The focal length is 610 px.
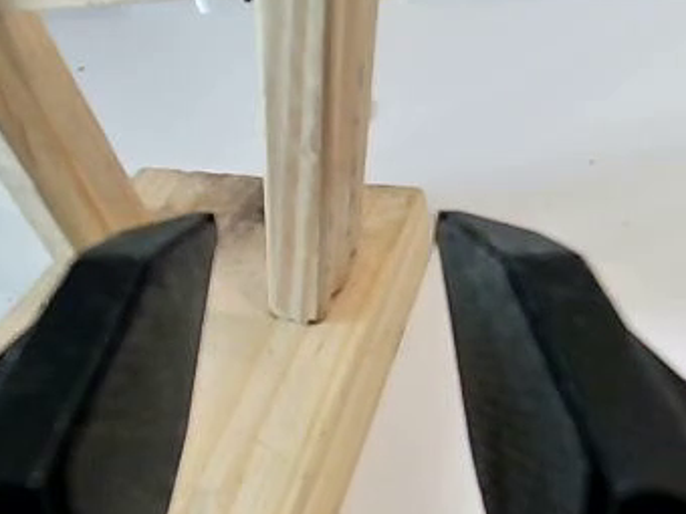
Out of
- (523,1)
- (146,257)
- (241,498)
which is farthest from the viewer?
(523,1)

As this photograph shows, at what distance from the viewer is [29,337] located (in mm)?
64

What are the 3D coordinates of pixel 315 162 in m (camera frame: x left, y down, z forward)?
(0.007, -0.024, 0.154)

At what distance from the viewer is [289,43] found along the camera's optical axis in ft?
0.436

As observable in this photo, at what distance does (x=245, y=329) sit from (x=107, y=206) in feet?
0.244

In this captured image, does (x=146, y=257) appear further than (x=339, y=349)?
No

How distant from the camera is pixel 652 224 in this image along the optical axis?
0.735ft

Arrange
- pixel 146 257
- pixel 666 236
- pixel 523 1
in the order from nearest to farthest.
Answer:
pixel 146 257, pixel 666 236, pixel 523 1

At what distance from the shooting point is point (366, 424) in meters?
0.188

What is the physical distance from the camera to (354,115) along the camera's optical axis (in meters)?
0.154

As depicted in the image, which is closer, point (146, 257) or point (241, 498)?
point (146, 257)

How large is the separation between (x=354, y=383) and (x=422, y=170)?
121mm

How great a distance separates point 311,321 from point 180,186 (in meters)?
0.103

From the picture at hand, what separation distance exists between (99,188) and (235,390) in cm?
9.4

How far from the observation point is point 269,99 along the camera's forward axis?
0.144m

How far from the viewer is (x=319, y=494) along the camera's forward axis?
0.538ft

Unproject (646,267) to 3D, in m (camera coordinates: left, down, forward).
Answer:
(-0.101, 0.003, 0.212)

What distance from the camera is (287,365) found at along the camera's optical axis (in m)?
0.185

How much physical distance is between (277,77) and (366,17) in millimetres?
25

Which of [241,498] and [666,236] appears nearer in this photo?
[241,498]

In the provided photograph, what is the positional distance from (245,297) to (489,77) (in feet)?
0.621

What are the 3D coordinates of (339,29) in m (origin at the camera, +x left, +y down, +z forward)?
(0.001, -0.050, 0.132)

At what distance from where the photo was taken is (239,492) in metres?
0.160
